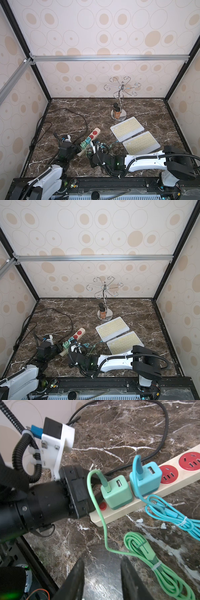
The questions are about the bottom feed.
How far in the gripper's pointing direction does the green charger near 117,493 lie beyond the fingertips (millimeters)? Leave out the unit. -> 91
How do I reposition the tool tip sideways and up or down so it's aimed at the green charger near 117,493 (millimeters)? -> 22 right and 21 up
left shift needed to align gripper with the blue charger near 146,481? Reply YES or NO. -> NO
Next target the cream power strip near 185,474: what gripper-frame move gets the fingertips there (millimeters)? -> 137 right, 39 up and 121 forward
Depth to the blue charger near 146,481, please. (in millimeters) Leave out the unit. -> 156
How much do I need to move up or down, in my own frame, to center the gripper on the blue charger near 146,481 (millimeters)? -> 39 up
